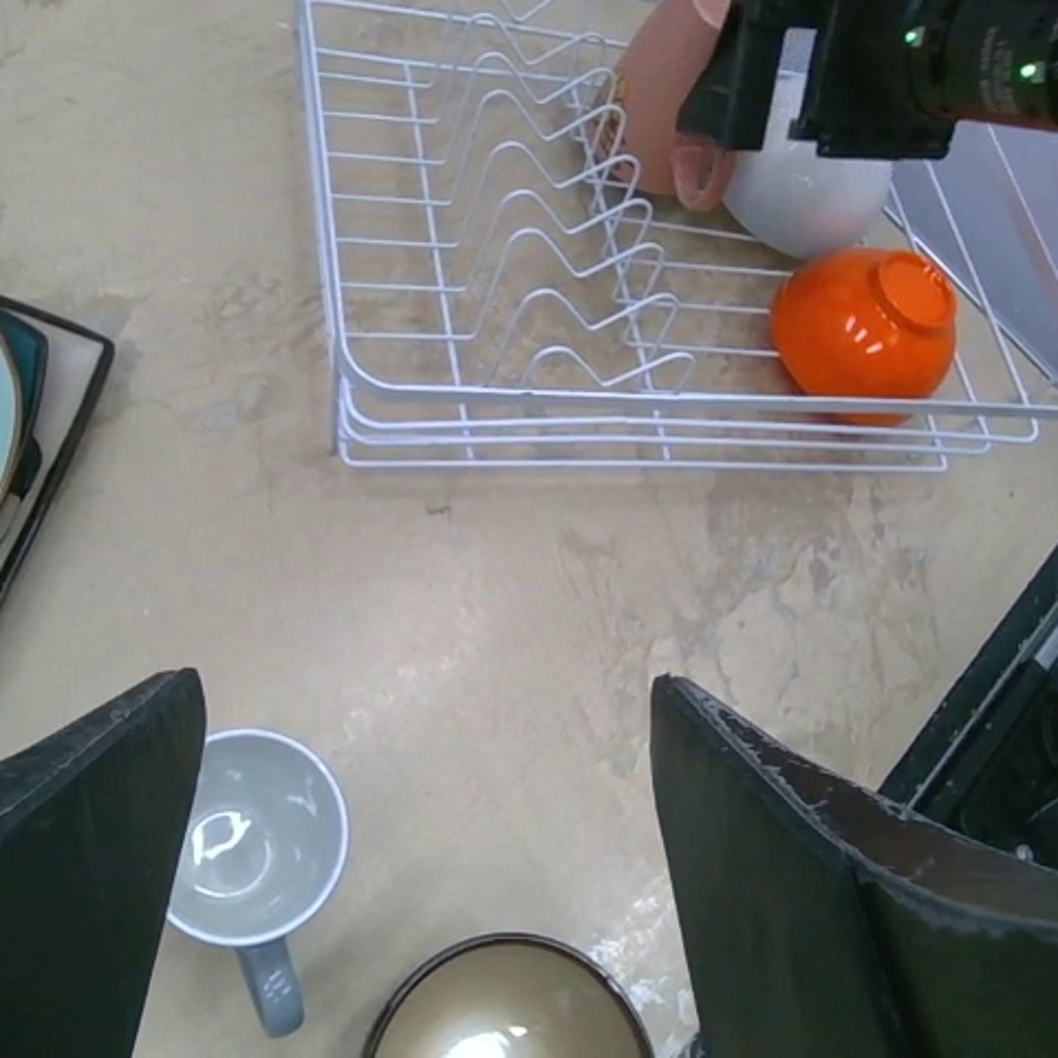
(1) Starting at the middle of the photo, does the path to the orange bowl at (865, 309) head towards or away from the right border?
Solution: towards
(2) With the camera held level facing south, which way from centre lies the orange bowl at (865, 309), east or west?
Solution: west
